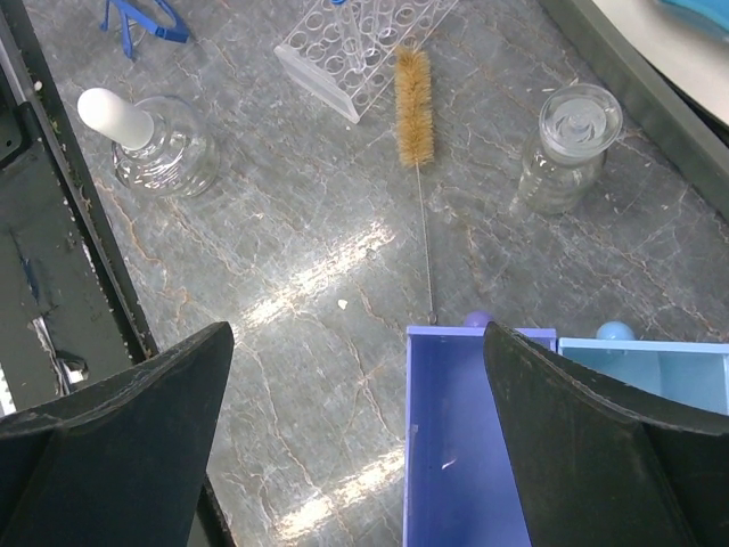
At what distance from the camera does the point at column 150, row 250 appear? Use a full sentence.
In this image, the depth of the point at column 150, row 250 is roughly 14.5 inches.

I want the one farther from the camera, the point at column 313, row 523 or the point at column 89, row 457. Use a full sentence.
Of the point at column 313, row 523 and the point at column 89, row 457, the one farther from the camera is the point at column 313, row 523.

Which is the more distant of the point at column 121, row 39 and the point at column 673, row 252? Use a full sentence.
Between the point at column 121, row 39 and the point at column 673, row 252, the more distant from the lens is the point at column 121, row 39.

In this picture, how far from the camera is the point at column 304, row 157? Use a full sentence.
The point at column 304, row 157 is at a depth of 13.7 inches.

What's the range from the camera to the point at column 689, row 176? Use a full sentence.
Looking through the camera, the point at column 689, row 176 is about 10.6 inches away.

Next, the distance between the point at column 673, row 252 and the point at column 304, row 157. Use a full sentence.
The estimated distance from the point at column 304, row 157 to the point at column 673, row 252 is 10.4 inches.

